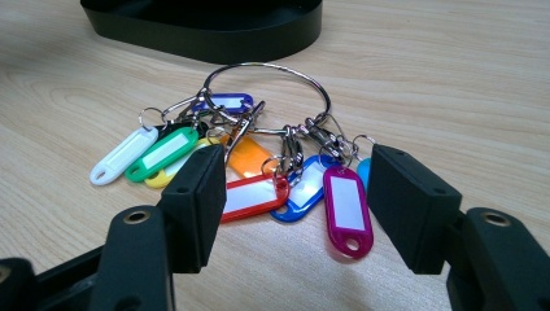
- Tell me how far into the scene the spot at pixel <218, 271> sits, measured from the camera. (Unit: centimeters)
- about 12 cm
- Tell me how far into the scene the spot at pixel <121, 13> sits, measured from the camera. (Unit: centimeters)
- about 36 cm
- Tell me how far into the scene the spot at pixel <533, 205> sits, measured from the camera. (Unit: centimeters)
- about 14 cm
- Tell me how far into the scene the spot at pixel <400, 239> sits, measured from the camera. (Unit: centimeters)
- about 8 cm
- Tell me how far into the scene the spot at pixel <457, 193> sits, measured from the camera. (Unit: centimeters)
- about 7 cm
